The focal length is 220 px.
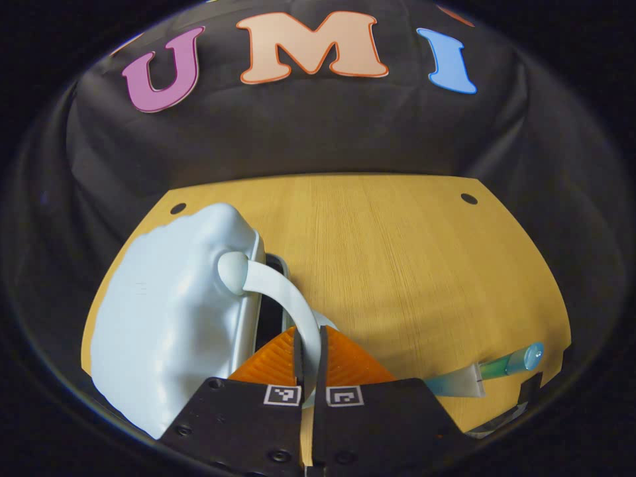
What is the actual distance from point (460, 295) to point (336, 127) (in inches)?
20.27

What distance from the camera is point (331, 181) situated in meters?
0.577

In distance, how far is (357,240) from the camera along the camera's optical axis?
1.351 feet

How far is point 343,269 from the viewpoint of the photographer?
36.5cm

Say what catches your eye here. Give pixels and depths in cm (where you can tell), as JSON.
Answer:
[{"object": "green-blue skin care tube", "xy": [492, 371]}, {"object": "small pale blue suitcase", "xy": [170, 318]}, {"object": "wooden table", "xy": [409, 265], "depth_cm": 36.0}]

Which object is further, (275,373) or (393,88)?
(393,88)

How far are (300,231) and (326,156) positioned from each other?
0.274 m

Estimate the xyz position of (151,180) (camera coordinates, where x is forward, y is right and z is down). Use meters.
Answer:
(0.563, -0.599, -0.242)

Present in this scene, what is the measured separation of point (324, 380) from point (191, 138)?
2.175 feet

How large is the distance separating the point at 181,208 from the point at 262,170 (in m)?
0.283

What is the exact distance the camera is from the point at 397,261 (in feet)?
1.211

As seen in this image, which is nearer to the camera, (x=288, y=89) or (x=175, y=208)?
(x=288, y=89)

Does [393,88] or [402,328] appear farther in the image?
[393,88]

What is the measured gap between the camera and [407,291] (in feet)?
1.059

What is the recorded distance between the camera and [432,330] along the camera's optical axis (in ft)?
0.874

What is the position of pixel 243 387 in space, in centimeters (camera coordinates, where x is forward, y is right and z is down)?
(6.1, -3.0, 6.8)

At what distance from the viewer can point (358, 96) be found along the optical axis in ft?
1.320

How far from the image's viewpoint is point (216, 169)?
1.852ft
